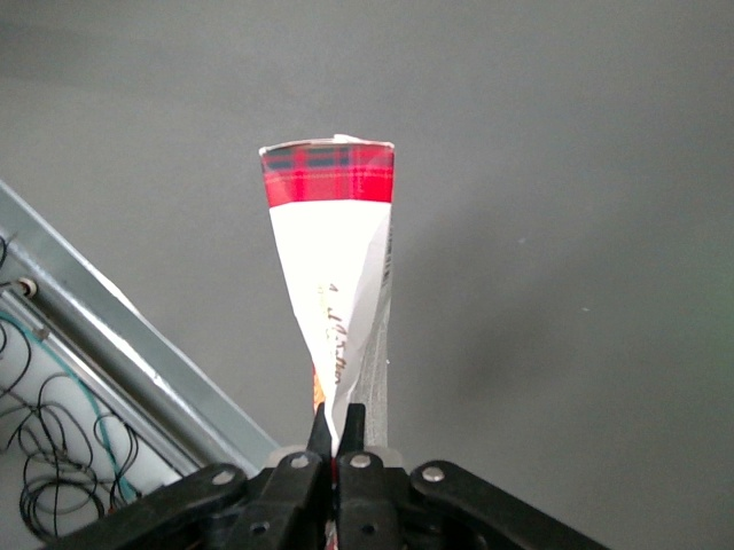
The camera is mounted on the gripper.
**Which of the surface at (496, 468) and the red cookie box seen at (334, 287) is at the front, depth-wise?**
The red cookie box seen at (334, 287) sits closer.

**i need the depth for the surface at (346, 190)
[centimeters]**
Roughly 14.0 cm.

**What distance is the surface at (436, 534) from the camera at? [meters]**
Around 0.107 m.

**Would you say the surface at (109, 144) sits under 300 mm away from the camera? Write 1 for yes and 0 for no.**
0

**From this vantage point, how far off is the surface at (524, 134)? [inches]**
The camera is 19.2 in from the surface at (524, 134).

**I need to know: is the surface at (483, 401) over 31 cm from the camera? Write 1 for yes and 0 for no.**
1

